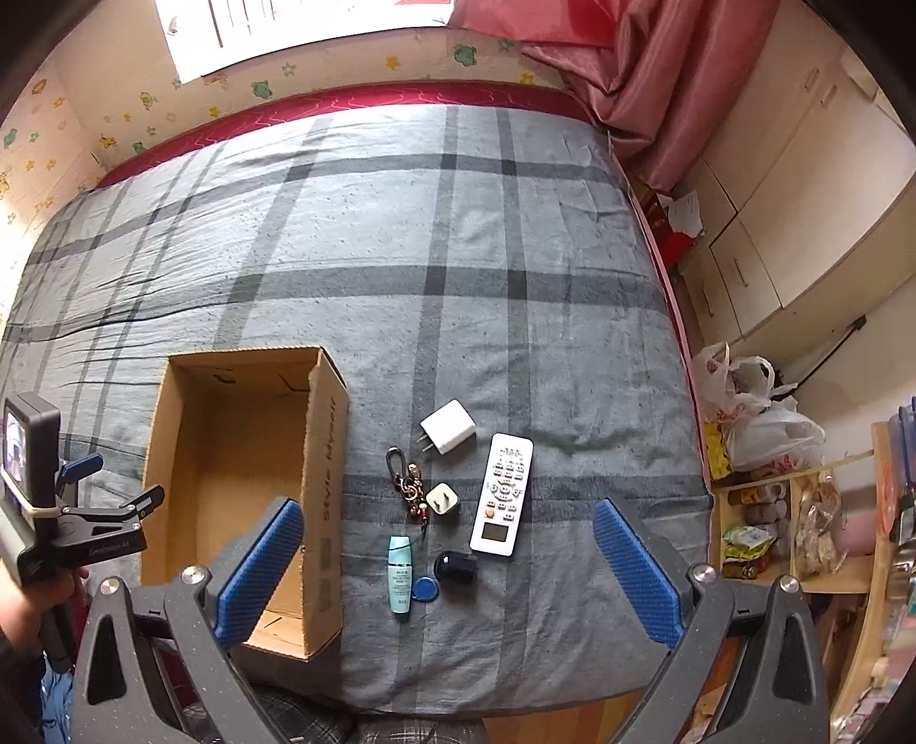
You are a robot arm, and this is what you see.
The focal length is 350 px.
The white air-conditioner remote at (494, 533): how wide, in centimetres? 4.7 cm.
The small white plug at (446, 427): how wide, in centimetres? 5.2 cm.
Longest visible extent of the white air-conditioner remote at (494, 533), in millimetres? 134 mm.
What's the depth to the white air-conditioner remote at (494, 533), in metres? 0.361 m.
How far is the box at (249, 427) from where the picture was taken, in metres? 0.403 m.
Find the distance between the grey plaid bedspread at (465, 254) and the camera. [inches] 19.6 in.
